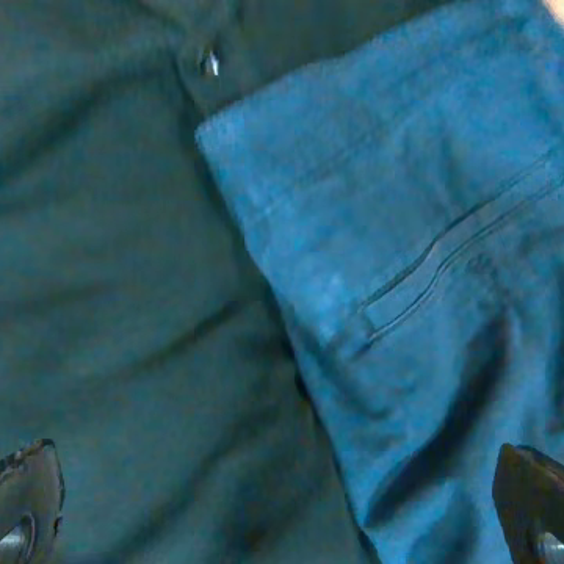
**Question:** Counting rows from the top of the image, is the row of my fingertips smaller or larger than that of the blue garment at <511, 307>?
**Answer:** The row number is larger for the fingertips.

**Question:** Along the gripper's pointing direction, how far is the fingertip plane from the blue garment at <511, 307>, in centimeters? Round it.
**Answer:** Approximately 12 cm.

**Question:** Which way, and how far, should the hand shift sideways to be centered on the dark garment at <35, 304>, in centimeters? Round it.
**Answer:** About 8 cm to the left.

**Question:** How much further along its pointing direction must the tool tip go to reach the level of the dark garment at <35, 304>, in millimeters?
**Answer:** Still 71 mm.

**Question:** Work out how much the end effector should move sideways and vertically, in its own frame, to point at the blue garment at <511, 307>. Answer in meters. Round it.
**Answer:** Move the gripper 0.10 m to the right and 0.03 m down.

